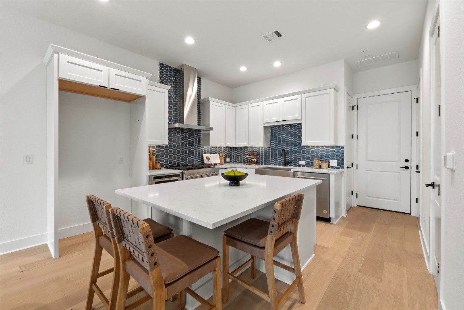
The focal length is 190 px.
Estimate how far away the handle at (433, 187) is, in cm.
186.5
